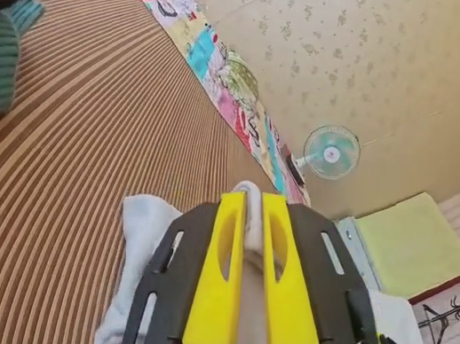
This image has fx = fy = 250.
the fan_width (meters):
0.4
viewer distance to the fan (meters):
1.8
